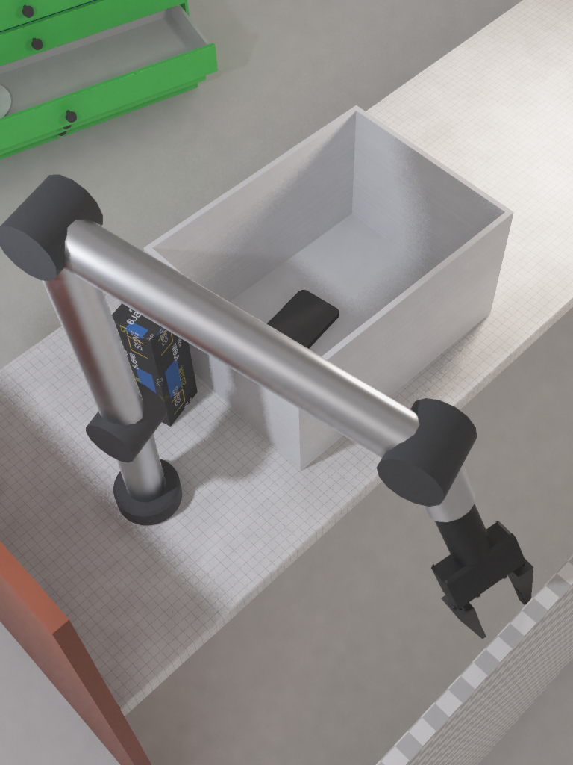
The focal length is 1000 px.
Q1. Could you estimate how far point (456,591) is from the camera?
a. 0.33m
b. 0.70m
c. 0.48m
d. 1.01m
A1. d

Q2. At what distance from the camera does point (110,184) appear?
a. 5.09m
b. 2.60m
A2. b

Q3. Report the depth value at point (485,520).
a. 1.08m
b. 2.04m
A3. b

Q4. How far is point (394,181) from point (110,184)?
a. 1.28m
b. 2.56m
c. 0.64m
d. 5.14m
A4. a

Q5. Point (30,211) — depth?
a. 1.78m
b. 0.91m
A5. b

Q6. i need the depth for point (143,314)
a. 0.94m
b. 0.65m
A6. a

